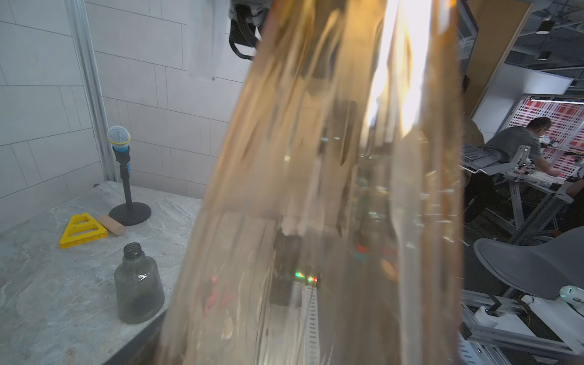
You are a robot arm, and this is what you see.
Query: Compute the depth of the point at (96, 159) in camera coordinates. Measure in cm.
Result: Approximately 77.6 cm.
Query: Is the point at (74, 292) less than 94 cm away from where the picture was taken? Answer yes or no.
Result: Yes.
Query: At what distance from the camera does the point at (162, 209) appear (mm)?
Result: Approximately 724 mm.
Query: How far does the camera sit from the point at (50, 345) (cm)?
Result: Approximately 34.7 cm.
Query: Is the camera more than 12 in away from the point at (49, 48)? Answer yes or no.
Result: Yes.
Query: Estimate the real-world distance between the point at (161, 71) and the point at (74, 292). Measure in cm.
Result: Approximately 63.1 cm.
